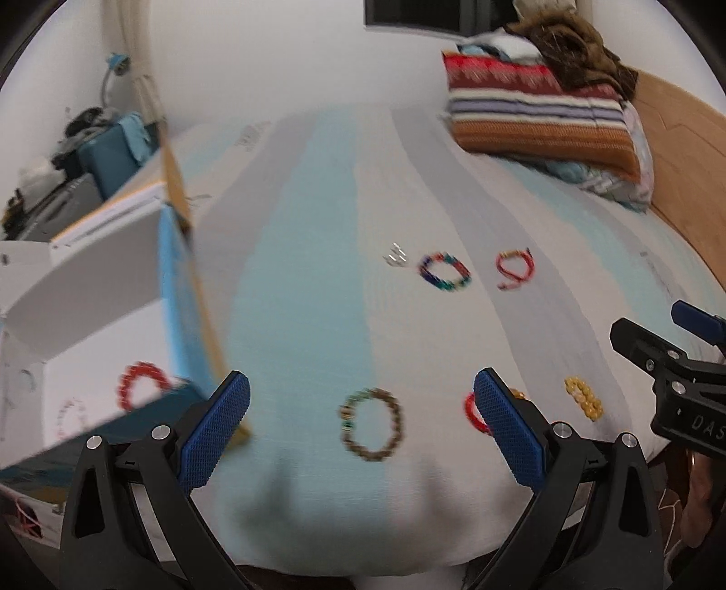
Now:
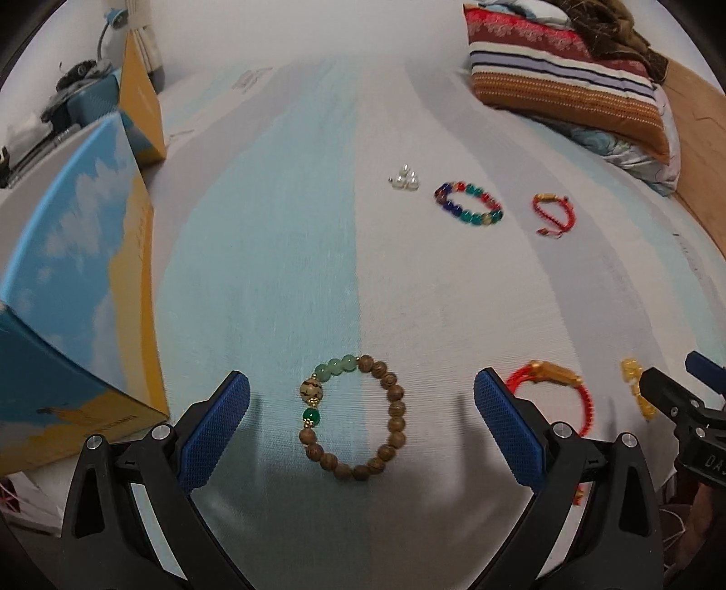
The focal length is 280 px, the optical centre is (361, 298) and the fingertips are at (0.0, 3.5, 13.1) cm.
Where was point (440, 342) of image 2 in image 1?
[427, 384]
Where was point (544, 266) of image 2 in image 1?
[501, 318]
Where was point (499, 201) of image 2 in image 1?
[468, 265]
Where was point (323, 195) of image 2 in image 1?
[338, 273]
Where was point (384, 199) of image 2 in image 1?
[382, 273]
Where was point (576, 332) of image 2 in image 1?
[525, 365]
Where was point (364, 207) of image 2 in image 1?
[368, 284]
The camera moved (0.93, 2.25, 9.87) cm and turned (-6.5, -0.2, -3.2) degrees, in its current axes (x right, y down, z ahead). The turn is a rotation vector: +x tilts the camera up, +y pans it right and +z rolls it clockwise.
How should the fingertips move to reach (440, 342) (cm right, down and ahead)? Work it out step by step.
Same point in image 1: (427, 384)
Lens distortion: too large to triangulate
Depth: about 15.1 cm
Right of the camera: about 4.4 cm
Down from the camera: about 2.5 cm
From the fingertips = (right, down, depth) - fingertips = (4.4, 2.5, 15.1) - (0.0, 3.5, 13.1) = (4.4, -1.0, 2.0) cm
Between the fingers? no
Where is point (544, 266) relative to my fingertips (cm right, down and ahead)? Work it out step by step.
Same point in image 1: (501, 318)
Lens distortion: too large to triangulate
Depth: about 19.2 cm
Right of the camera: about 15.0 cm
Down from the camera: about -2.6 cm
From the fingertips = (right, down, depth) - fingertips = (15.0, -2.6, 19.2) - (0.0, 3.5, 13.1) = (15.0, -6.1, 6.1) cm
Between the fingers? no
